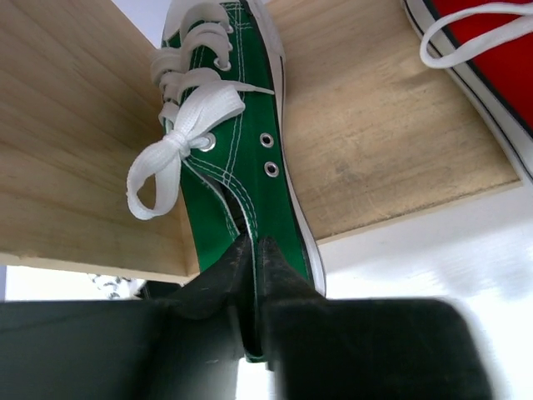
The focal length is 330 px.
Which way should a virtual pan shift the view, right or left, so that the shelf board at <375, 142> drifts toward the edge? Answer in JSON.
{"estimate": "left"}
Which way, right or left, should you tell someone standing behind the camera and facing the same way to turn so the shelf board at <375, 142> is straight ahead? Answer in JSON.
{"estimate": "right"}
